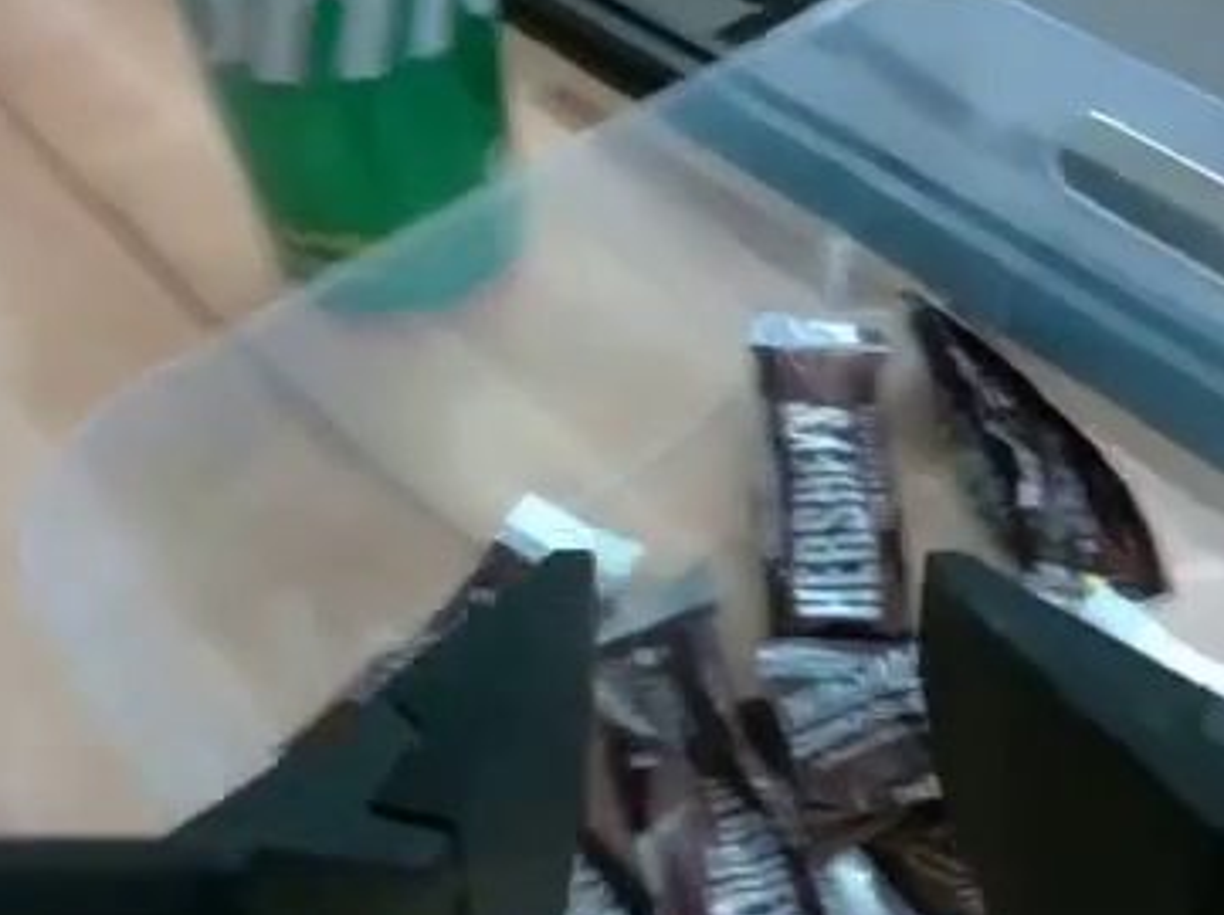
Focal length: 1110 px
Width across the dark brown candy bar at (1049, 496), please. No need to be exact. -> About 24 millimeters.
